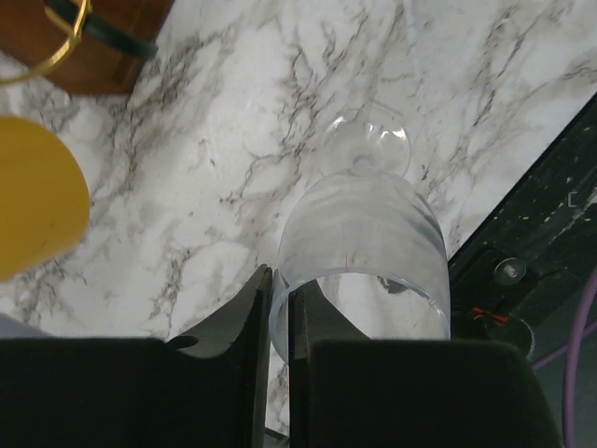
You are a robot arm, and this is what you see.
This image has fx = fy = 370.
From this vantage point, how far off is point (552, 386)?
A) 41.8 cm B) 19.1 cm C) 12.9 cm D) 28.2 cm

A) 41.8 cm

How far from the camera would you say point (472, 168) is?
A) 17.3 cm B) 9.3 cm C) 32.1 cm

C) 32.1 cm

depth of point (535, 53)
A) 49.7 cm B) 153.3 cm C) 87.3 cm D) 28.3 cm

D) 28.3 cm

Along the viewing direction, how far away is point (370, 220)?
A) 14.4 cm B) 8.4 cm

A) 14.4 cm

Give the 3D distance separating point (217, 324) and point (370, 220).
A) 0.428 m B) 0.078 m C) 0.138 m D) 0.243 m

B) 0.078 m

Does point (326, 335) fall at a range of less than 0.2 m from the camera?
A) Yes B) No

A) Yes

